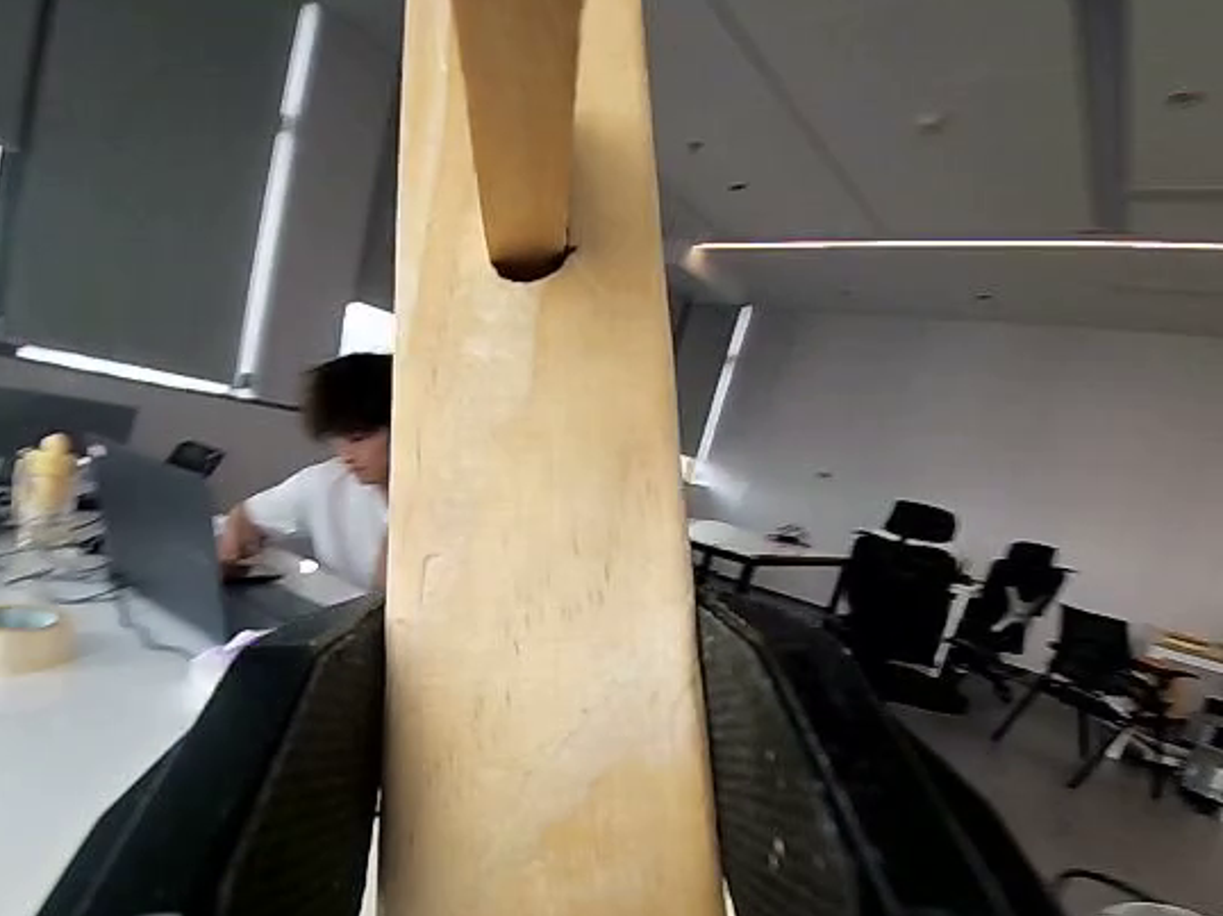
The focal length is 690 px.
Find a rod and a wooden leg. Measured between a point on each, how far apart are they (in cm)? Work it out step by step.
Rod: pixel (519, 110), depth ≈ 6.9 cm
Wooden leg: pixel (551, 610), depth ≈ 8.3 cm
Offset across the image ≈ 5.1 cm
Depth offset = 8.3 - 6.9 = 1.4 cm
Distance = √(offset across the image² + depth offset²) = √(5.1² + 1.4²) = 5.3 cm
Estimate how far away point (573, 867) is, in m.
0.078
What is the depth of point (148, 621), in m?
0.930
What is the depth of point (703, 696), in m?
0.083
